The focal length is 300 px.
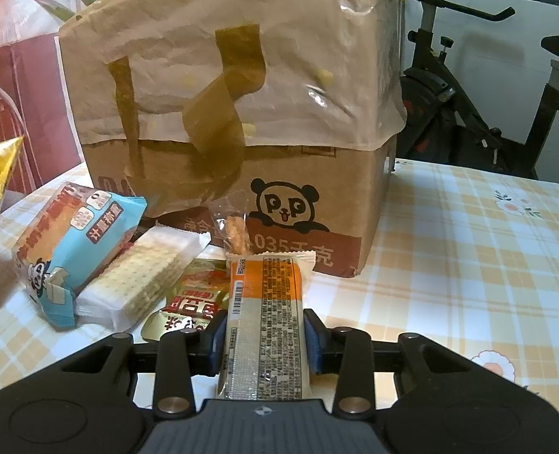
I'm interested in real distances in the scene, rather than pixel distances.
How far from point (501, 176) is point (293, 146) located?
0.363 m

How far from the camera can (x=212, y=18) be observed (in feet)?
0.479

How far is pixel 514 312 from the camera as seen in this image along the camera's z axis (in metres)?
0.156

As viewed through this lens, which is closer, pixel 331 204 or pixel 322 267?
pixel 331 204

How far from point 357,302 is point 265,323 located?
9.3cm

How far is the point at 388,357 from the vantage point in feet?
0.270

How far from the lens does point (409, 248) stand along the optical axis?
0.749 ft

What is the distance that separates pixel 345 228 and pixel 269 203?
52 millimetres

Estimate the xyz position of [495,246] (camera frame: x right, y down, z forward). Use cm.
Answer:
(18.8, 1.4, 21.9)

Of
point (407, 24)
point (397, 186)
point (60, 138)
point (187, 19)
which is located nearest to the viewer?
point (187, 19)

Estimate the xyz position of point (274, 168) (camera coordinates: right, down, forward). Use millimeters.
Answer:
(-3, -36, 186)

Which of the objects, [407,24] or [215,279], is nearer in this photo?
[215,279]

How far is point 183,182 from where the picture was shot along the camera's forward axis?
8.75 inches

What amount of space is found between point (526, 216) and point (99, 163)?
0.452 m

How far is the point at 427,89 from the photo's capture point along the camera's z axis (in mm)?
1053

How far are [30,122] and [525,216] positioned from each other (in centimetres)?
81.8

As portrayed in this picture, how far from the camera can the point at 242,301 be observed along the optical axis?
0.123m

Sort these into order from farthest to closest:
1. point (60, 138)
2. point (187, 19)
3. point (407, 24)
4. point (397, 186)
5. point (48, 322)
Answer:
point (407, 24)
point (60, 138)
point (397, 186)
point (48, 322)
point (187, 19)

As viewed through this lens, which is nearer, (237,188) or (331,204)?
(331,204)

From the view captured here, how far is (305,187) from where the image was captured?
0.604ft

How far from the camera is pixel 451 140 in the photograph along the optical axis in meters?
1.083

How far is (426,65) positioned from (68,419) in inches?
53.91

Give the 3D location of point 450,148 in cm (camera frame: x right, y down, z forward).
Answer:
(70.7, -33.0, 110.1)
